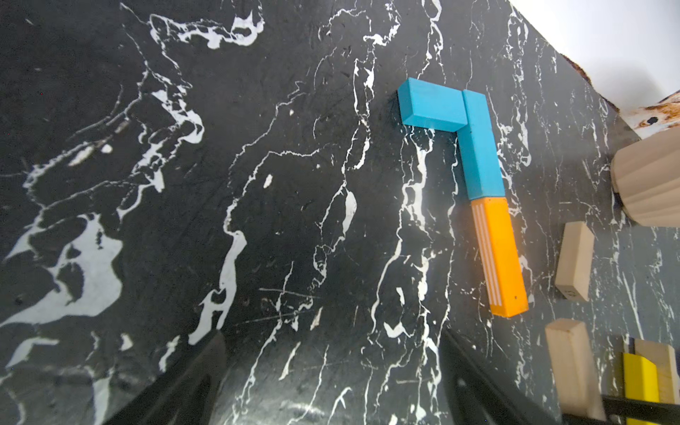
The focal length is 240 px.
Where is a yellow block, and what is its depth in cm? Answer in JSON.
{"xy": [508, 301], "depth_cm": 18.2}
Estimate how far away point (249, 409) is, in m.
0.11
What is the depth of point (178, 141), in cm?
12.4
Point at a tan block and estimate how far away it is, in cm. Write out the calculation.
Pixel: (572, 279)
Edge pixels: (571, 299), (578, 221)
Size in the image = √((578 − 571)² + (299 − 221)²) = 78 px
Real size ≈ 7.7 cm
Distance = focal length × real size / size in the image = 240 × 7.7 / 78 = 23.7 cm
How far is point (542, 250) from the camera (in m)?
0.24
